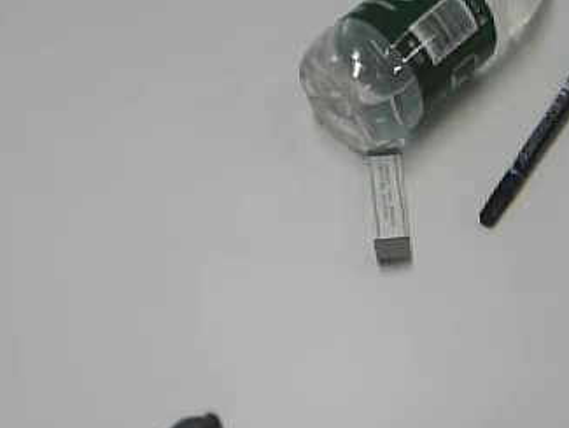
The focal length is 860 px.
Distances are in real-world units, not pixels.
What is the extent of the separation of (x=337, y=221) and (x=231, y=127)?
7.6 centimetres

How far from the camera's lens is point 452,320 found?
0.349 meters

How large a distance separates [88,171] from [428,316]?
0.571 feet

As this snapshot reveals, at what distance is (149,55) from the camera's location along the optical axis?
456mm

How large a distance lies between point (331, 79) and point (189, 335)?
123mm

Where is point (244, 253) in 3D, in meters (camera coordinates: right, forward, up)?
(-0.017, 0.381, -0.017)

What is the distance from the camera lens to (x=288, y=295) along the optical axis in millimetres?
366

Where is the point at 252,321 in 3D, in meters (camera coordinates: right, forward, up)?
(-0.013, 0.361, -0.045)

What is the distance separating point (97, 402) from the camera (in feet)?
1.146

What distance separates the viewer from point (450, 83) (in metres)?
0.376

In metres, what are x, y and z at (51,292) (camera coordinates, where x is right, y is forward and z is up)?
(-0.097, 0.381, -0.033)

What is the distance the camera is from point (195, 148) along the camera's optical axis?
41.8 cm

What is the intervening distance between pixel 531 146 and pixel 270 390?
160mm

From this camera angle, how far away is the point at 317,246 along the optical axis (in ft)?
1.242

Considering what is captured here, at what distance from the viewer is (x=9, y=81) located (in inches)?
17.89

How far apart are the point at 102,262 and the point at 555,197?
20.2 centimetres

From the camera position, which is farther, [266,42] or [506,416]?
[266,42]

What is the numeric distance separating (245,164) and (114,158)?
6.2 centimetres

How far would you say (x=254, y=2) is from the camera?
471mm
